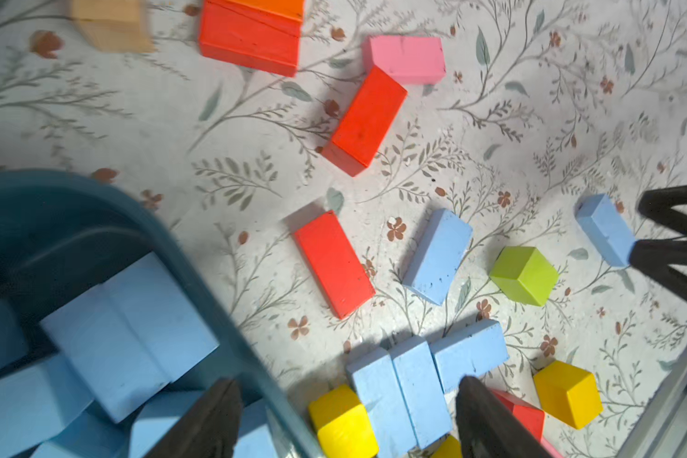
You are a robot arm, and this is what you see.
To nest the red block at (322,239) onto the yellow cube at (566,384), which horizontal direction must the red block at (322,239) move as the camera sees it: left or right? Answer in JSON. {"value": "right"}
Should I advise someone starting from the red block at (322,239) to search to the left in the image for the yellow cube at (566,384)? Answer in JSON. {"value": "no"}
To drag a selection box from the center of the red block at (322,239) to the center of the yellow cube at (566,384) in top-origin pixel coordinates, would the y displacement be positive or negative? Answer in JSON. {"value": "positive"}
